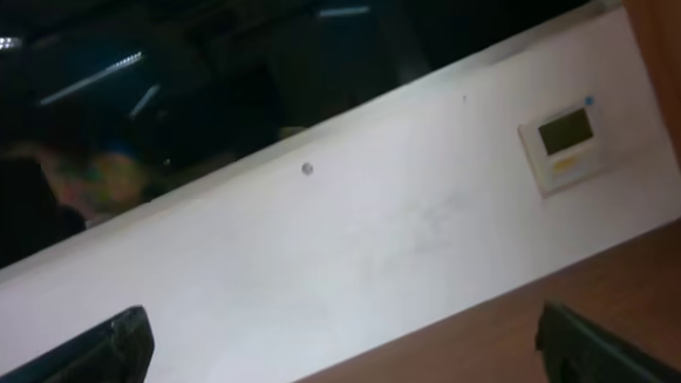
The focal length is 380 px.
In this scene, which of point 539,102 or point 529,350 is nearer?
point 529,350

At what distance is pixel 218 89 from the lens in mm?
631

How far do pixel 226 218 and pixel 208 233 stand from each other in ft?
0.135

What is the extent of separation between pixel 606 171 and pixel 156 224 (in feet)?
2.467

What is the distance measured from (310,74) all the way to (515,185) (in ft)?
1.267

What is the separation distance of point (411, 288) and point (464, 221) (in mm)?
144

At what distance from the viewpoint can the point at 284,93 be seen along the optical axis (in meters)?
0.632

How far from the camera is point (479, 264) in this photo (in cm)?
64.7

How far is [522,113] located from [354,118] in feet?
0.889

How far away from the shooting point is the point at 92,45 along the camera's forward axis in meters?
0.617

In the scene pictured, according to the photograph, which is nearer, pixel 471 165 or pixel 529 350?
pixel 529 350

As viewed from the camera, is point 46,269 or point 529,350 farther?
point 46,269

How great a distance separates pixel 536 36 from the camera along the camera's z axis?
609mm

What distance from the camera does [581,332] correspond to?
77 mm

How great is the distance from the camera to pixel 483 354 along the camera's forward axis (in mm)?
539

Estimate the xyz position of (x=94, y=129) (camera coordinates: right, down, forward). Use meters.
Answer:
(-0.418, -0.106, 0.635)

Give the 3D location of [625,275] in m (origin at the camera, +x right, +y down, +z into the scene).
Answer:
(0.425, 0.126, 0.568)

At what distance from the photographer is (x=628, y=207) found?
25.18 inches

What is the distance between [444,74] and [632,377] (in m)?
0.599

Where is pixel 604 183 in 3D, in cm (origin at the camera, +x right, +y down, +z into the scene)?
(43.9, -1.4, 63.3)

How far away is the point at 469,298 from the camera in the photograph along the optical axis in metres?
0.655
